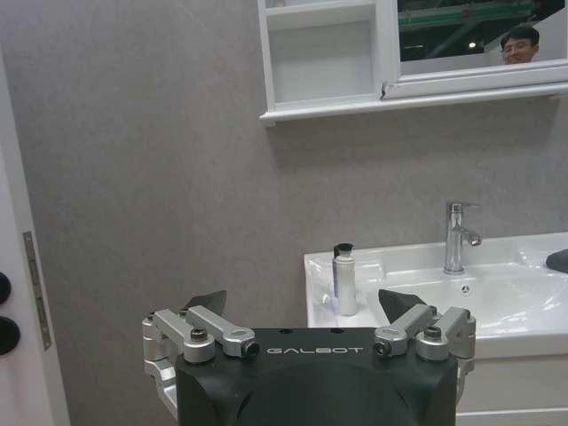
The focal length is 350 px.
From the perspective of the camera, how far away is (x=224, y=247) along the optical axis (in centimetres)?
96.1

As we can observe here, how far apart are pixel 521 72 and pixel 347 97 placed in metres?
0.388

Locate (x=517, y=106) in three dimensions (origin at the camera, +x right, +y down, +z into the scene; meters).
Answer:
(0.592, -0.285, 0.885)

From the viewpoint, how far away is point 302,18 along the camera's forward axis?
81.8cm

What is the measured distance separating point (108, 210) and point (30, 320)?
0.555 meters

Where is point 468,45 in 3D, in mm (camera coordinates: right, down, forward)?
(423, -400, 806)

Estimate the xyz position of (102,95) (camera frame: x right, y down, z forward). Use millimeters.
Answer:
(-486, -322, 911)

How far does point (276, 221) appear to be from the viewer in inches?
37.30

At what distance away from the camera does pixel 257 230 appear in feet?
3.125

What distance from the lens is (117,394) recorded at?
1.031 meters

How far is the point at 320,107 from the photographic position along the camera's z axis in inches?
31.50

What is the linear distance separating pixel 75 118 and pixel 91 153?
0.323 ft

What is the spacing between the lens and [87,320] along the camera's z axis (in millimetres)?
999

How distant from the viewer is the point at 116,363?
3.337 ft

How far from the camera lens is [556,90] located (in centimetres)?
77.6

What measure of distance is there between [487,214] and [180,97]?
871 mm

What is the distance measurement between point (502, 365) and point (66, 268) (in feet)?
3.464

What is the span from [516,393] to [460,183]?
54.4 centimetres
